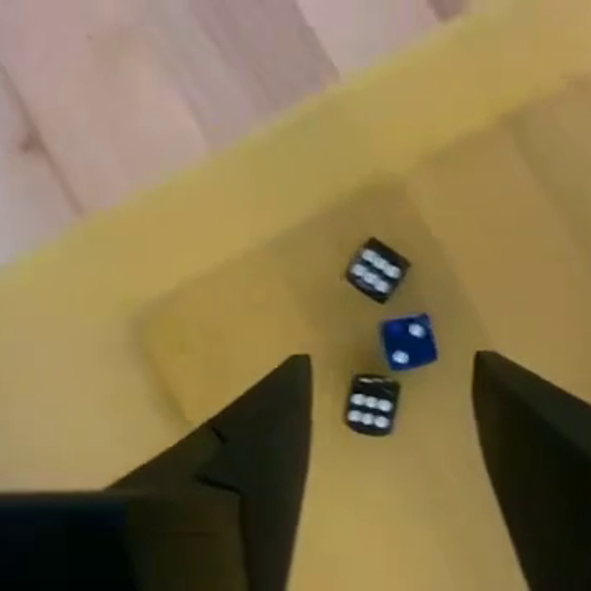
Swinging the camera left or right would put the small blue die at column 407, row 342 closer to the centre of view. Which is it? Right.
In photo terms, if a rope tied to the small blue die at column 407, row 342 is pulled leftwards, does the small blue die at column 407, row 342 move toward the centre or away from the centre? Toward the centre.
